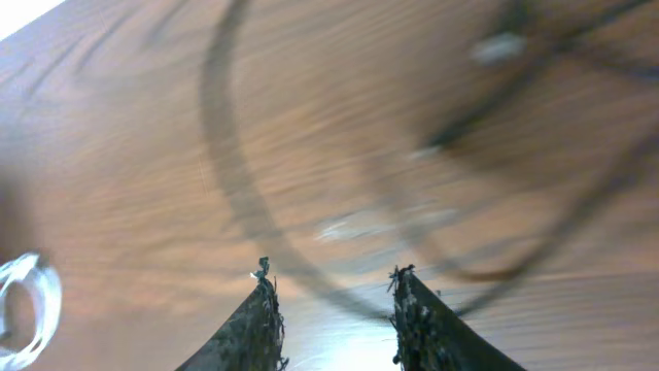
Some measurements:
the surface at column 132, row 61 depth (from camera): 321 millimetres
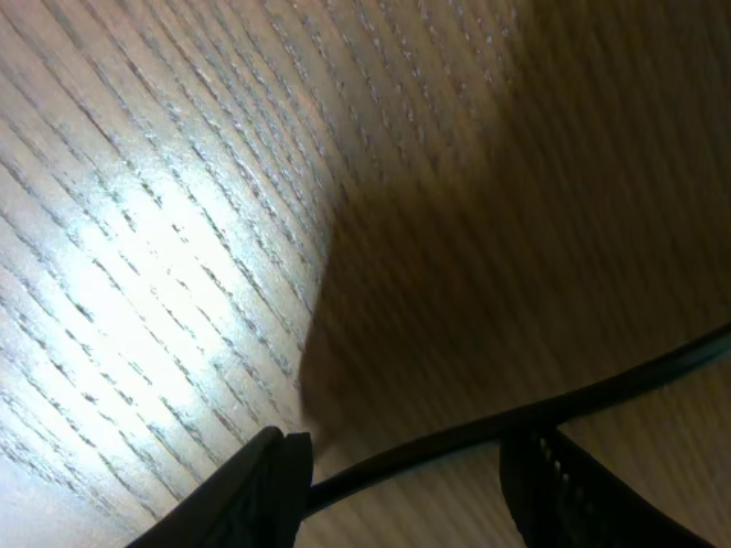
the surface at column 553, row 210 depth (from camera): 94 millimetres
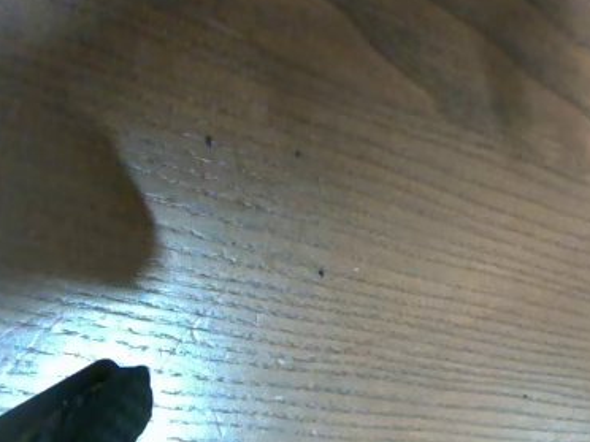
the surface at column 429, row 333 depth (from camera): 147 millimetres
